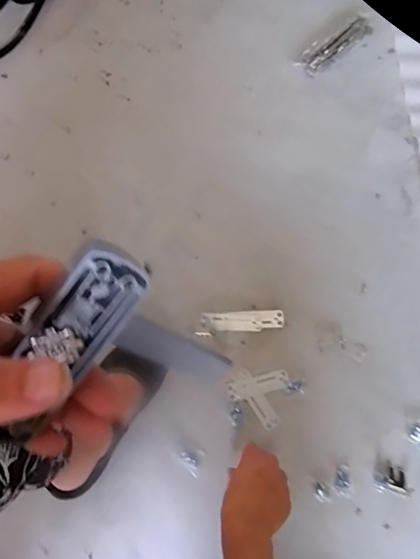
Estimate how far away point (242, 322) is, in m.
0.686
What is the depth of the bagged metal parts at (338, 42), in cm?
82.8
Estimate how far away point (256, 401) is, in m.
0.656
